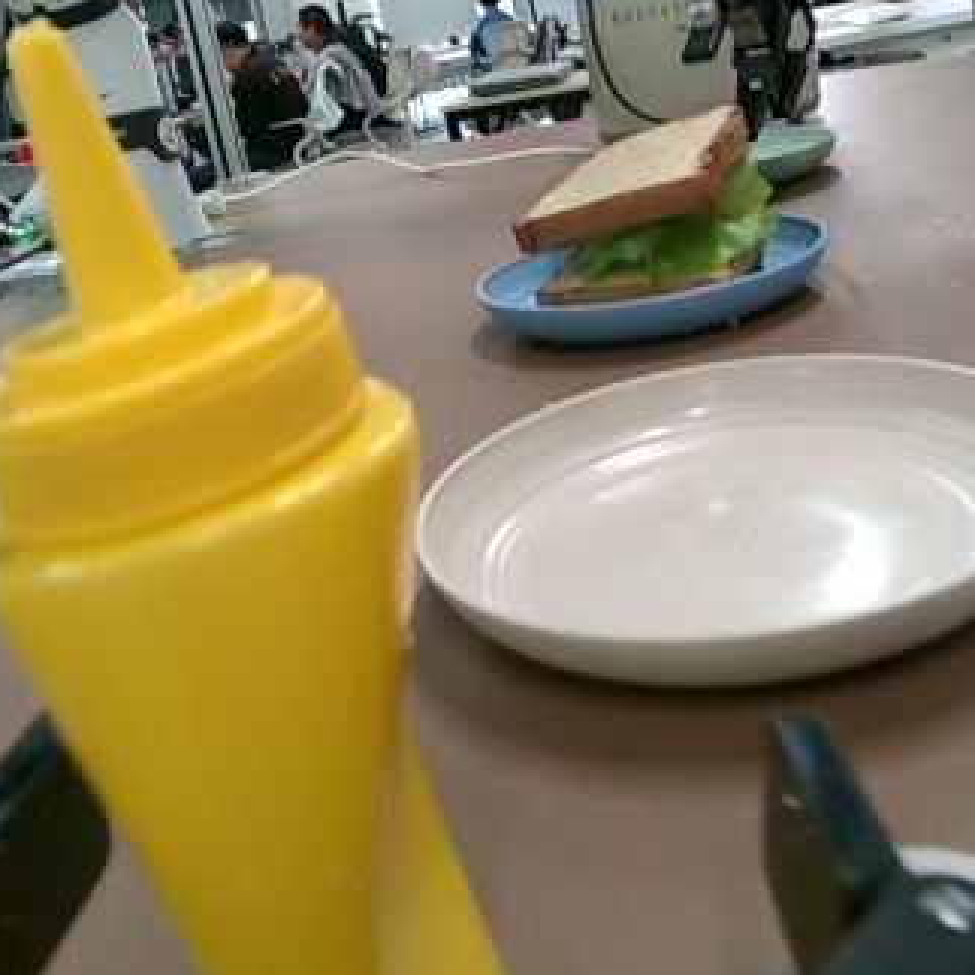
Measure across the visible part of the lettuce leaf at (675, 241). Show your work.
Real size ~ 10.0 cm
Edges: (613, 273), (769, 193)
Size in the image = sqrt((769 - 613)**2 + (273 - 193)**2) = 175 px
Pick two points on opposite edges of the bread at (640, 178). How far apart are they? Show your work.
Real size ~ 12.7 cm
Edges: (527, 211), (744, 149)
Size in the image = sqrt((744 - 527)**2 + (211 - 149)**2) = 226 px
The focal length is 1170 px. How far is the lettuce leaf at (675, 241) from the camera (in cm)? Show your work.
Depth = focal length * real size / size in the image = 1170 * 10.0 / 175 = 66.9 cm
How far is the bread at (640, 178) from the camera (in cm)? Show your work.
Depth = focal length * real size / size in the image = 1170 * 12.7 / 226 = 65.7 cm
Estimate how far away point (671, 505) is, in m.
0.382
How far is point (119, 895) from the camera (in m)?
0.256
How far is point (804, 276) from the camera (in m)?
0.601
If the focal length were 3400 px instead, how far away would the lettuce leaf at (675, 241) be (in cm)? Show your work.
Depth = focal length * real size / size in the image = 3400 * 10.0 / 175 = 194.3 cm
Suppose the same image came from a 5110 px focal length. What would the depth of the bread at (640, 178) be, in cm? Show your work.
Depth = focal length * real size / size in the image = 5110 * 12.7 / 226 = 287.2 cm
